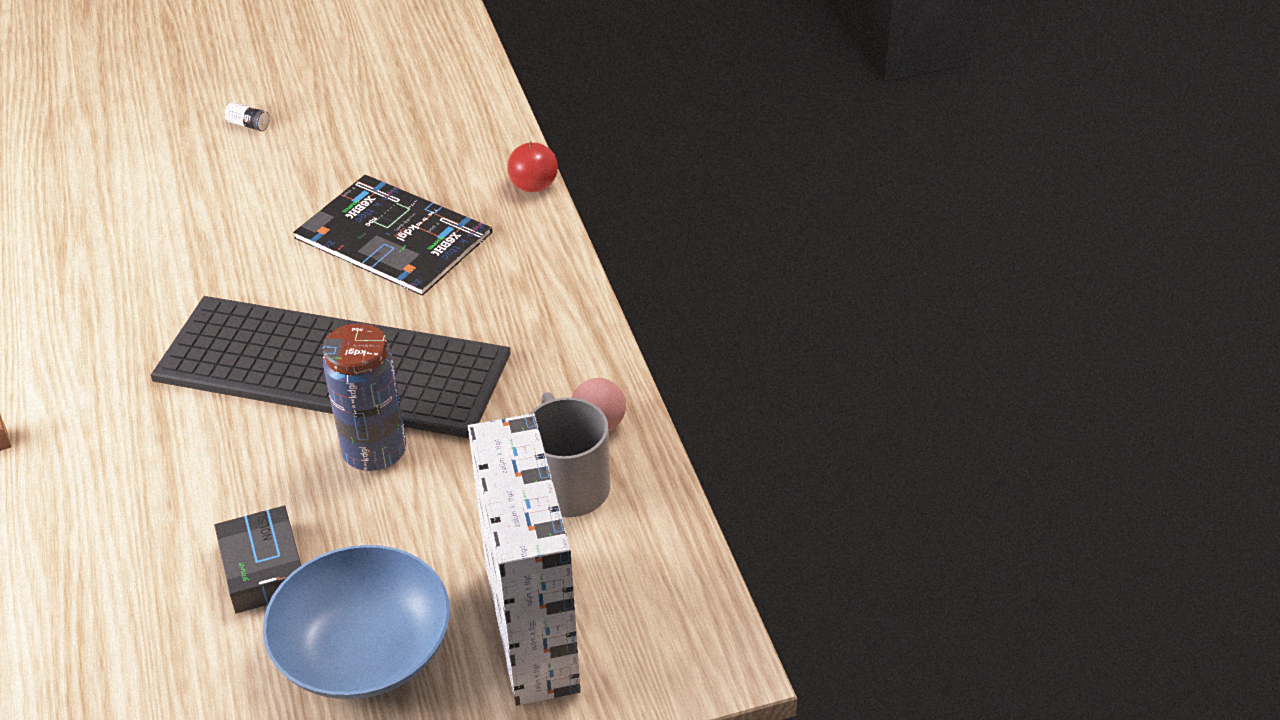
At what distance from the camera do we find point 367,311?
181.3 cm

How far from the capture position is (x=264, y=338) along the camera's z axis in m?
1.759

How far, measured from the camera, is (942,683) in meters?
2.238

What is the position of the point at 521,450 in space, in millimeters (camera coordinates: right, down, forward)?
(-101, 77, 1386)

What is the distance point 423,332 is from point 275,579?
1.196ft

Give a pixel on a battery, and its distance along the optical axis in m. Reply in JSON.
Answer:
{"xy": [247, 116], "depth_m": 2.048}

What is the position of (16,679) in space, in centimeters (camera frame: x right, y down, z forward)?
(-55.9, 28.7, 146.4)

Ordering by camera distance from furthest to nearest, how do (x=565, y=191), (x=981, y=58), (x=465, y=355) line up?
(x=981, y=58) > (x=565, y=191) > (x=465, y=355)

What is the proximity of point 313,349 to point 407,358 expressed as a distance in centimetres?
10.2

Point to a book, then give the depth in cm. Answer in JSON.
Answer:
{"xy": [393, 234], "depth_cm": 189.4}

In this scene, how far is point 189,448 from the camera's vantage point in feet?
5.466

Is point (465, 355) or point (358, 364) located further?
point (465, 355)

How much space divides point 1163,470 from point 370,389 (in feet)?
4.716

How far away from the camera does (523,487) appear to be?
1.356 m

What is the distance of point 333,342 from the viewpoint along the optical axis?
5.110 ft

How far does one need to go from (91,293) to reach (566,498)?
2.118 ft

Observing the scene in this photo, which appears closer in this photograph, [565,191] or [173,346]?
[173,346]

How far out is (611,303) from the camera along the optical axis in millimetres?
1816

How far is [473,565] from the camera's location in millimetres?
1550
